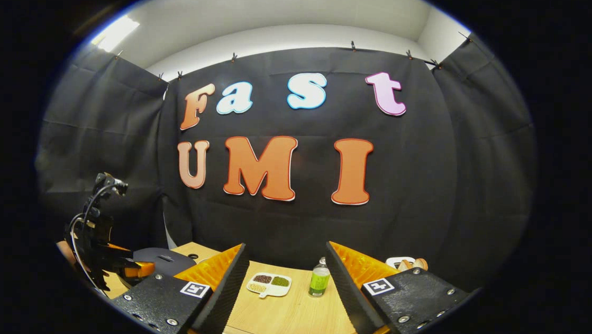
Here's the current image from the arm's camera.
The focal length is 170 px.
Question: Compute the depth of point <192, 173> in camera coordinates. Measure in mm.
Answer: Roughly 802 mm.

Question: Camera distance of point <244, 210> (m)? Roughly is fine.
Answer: 0.74 m.

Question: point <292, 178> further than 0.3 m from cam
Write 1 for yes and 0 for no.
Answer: 1

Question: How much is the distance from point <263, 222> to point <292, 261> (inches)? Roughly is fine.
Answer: Looks like 10 in.

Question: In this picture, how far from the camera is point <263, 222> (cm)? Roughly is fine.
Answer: It's roughly 71 cm from the lens.

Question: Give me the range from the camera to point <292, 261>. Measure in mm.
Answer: It's about 672 mm away.

